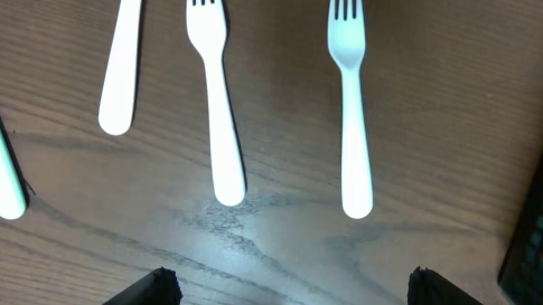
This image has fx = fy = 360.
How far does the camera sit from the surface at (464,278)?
Roughly 26.5 centimetres.
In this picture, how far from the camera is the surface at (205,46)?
I'd say 24.8 centimetres.
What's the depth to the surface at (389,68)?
Its depth is about 25.0 centimetres.
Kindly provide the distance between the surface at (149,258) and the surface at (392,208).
Around 18.4 centimetres.
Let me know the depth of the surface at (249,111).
That's 25.7 centimetres.
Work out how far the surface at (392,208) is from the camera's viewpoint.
26.1 centimetres from the camera.
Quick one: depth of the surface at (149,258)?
It's roughly 27.3 centimetres from the lens.
